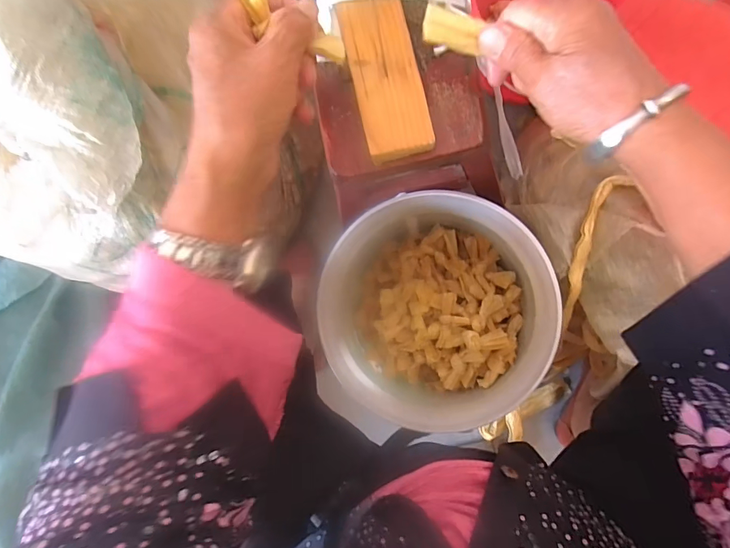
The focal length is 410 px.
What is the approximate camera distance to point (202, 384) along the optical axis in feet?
0.730

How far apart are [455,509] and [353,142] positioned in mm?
267

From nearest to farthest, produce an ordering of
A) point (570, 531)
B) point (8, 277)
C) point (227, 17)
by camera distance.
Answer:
point (227, 17), point (570, 531), point (8, 277)

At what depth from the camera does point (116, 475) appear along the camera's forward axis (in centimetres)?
19.9

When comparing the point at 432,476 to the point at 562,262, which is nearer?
the point at 432,476

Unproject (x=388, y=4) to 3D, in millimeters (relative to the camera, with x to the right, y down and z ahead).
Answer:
(16, -185, 280)

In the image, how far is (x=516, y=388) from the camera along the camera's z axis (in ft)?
1.489

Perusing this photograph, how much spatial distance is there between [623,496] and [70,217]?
76.6 centimetres

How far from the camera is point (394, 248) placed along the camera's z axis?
1.975ft

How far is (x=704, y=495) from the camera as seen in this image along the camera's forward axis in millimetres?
234

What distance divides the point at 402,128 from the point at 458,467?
254 millimetres

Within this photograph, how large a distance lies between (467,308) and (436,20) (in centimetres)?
36.6

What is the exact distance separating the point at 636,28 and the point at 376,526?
1.939ft

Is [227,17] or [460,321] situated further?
[460,321]

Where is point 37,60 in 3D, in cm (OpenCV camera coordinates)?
(-25.0, -16.2, 31.1)

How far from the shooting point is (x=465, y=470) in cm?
31.0

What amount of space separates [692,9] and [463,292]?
0.417 meters

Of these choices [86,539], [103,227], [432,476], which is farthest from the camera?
[103,227]

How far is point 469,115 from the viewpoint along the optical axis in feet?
0.941

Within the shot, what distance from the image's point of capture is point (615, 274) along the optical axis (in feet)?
1.548

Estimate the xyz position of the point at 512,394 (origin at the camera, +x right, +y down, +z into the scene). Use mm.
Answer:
(162, 132, 447)

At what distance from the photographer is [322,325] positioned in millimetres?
468

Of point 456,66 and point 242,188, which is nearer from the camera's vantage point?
point 242,188
